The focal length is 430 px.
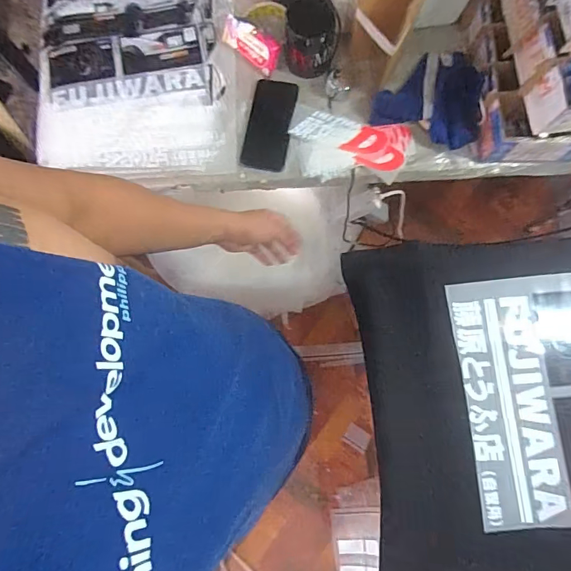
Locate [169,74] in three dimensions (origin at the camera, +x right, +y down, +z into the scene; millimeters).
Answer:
(-213, -388, 794)

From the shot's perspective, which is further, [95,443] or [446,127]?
[446,127]

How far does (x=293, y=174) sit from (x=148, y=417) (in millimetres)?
562

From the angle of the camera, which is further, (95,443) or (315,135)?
(315,135)

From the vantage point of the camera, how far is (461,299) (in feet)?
1.883

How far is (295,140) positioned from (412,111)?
0.207 metres

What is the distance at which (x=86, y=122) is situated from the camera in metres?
0.779

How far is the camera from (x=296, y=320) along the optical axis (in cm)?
147.5

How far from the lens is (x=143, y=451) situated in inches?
10.36

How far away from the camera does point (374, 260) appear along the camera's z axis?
2.030 feet

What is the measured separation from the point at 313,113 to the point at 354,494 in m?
1.166

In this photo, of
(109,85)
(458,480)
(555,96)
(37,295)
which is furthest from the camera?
(109,85)

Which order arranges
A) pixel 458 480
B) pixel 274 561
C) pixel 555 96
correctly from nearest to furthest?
pixel 458 480
pixel 555 96
pixel 274 561

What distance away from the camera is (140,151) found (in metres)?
0.762

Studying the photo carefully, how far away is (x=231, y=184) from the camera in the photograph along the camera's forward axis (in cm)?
76.1

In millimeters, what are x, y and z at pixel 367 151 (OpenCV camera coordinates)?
(145, -236, 760)

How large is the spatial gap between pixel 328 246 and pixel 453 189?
82.1cm

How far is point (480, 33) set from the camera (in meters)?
0.753

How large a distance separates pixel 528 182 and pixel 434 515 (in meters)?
1.441

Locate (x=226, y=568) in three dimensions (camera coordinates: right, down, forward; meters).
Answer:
(-0.186, 0.897, 1.364)

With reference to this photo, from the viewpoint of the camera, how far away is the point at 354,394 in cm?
145.0

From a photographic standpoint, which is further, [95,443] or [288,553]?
[288,553]
